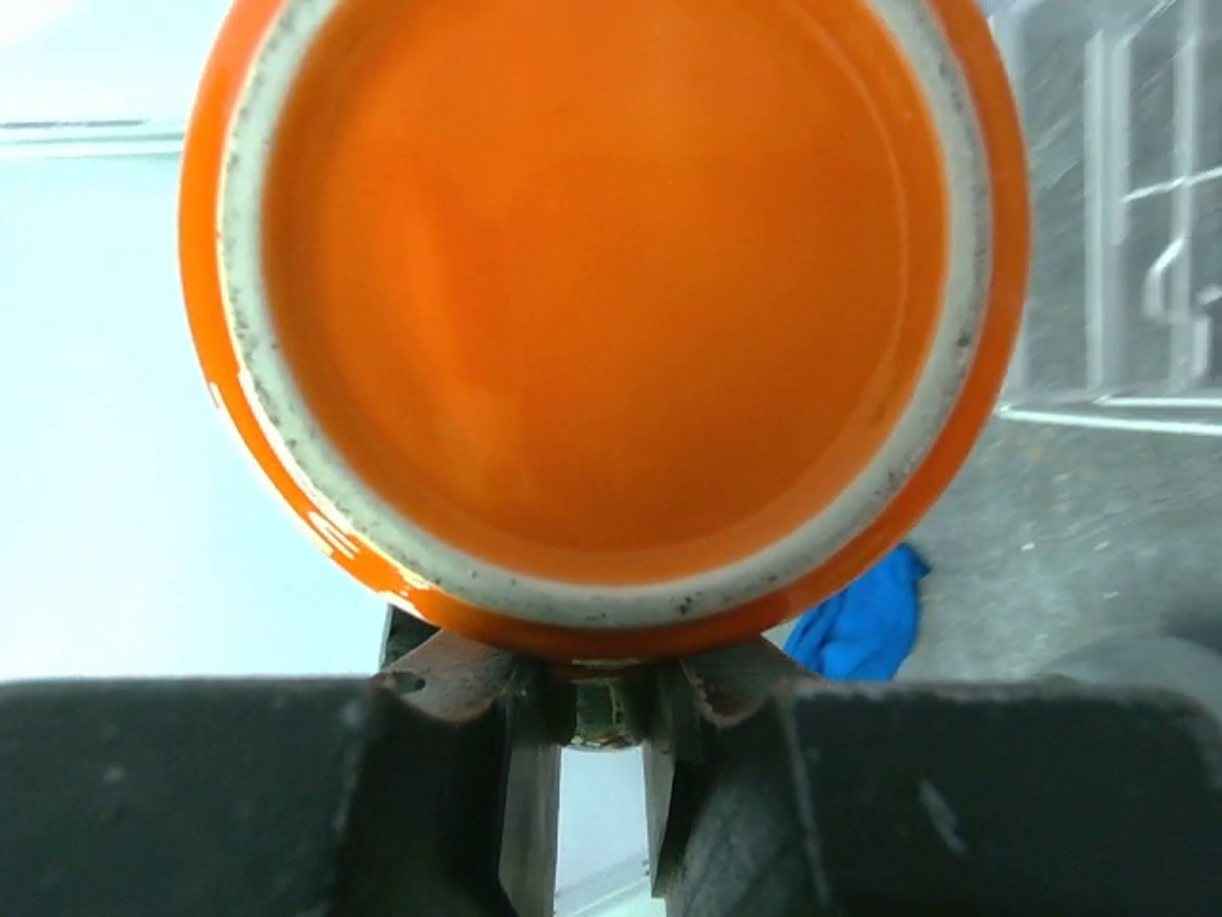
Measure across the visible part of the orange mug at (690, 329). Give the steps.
Physical size ≈ 7.8 cm
Opposite edges: (191, 329), (1014, 329)
Size in the image = 1014 - 191 = 823 px
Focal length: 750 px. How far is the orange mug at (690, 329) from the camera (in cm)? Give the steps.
Depth = focal length * physical size / size in the image = 750 * 7.8 / 823 = 7.1 cm
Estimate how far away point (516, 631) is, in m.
0.075
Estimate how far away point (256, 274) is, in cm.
6.6
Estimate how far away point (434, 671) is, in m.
0.078
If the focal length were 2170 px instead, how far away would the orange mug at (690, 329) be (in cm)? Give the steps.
Depth = focal length * physical size / size in the image = 2170 * 7.8 / 823 = 20.6 cm
